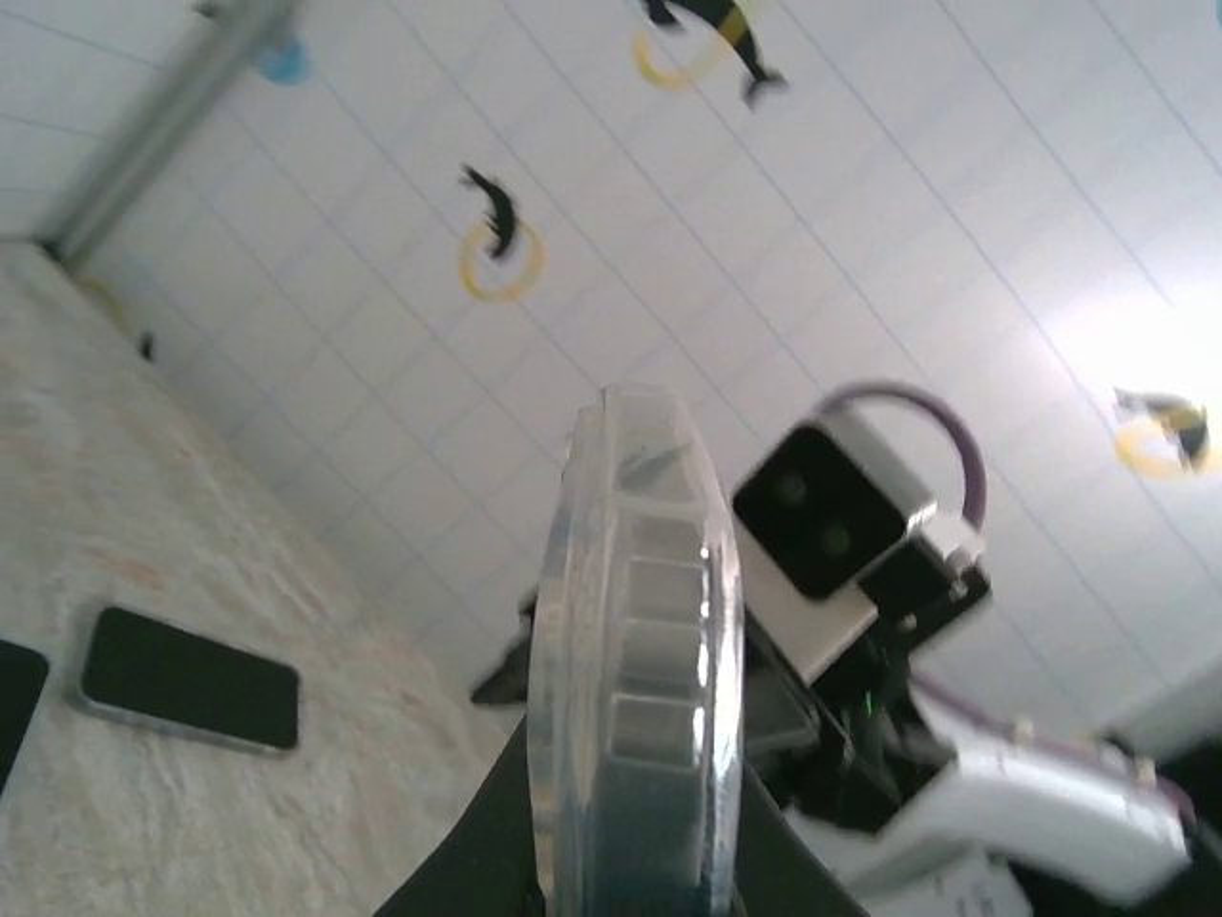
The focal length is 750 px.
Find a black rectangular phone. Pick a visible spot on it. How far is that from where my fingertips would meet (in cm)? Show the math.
Where the fingertips would meet: at (619, 720), depth: about 9.6 cm
Black rectangular phone: at (159, 677), depth: about 46.5 cm
Forward = object depth - fingertip depth = 46.5 - 9.6 = 36.9 cm
Right of the fingertips: about -28.4 cm
Down from the fingertips: about 10.2 cm
Total distance = sqrt(forward^2 + right^2 + down^2) = sqrt(36.9^2 + (-28.4)^2 + 10.2^2) = 47.7 cm
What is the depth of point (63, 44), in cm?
54.5
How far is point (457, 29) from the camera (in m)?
0.635
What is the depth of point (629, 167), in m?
0.652
